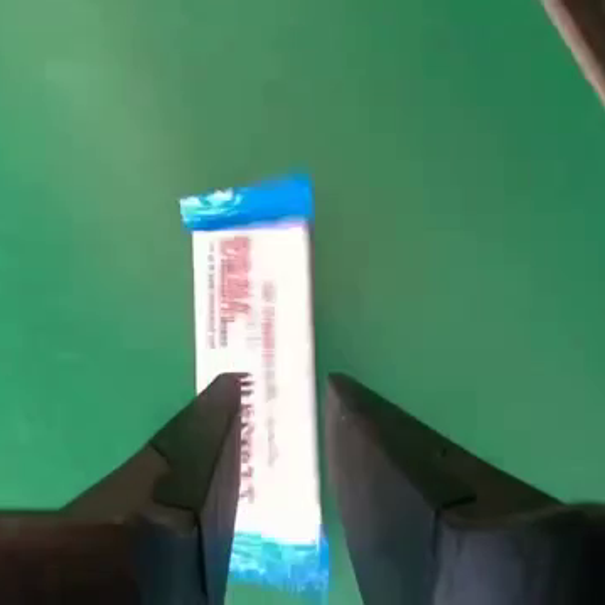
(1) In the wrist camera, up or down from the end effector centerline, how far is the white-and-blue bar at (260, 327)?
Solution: 1 cm up.
